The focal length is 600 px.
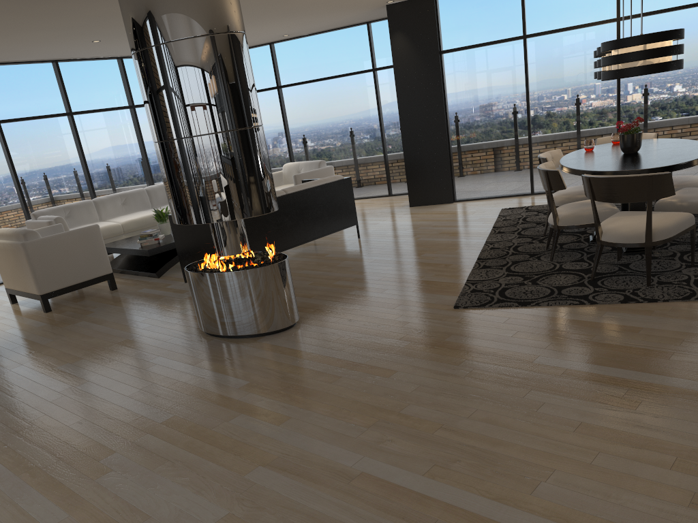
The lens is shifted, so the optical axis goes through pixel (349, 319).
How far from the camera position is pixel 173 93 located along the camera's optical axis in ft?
13.1

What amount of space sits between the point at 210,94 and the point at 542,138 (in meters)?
5.55

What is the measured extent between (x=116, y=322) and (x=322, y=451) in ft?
11.0

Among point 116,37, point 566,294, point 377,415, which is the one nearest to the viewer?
point 377,415

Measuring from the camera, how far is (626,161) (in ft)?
16.1

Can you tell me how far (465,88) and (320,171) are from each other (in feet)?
7.65

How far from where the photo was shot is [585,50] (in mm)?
7586

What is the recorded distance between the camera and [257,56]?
1026cm

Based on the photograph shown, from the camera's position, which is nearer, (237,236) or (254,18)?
(237,236)

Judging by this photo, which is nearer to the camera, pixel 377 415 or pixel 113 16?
pixel 377 415

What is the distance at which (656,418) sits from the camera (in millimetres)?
2697

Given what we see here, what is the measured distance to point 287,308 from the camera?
452 cm

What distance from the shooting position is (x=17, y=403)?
13.1 ft

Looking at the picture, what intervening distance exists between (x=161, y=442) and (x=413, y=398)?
1.36m

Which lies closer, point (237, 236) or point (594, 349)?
point (594, 349)

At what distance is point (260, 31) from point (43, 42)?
301cm

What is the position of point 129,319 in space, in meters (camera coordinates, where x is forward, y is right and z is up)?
(5.51, -2.01, -0.01)

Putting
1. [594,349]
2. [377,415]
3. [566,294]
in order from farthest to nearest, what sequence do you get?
[566,294], [594,349], [377,415]

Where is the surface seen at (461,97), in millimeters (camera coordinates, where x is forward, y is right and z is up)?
(8279, 1552, 3058)

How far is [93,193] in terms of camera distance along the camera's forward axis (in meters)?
8.86

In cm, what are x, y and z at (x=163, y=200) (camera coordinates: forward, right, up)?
(936, -288, 185)

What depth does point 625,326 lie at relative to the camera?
12.1 feet

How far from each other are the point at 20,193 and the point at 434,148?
5709 millimetres
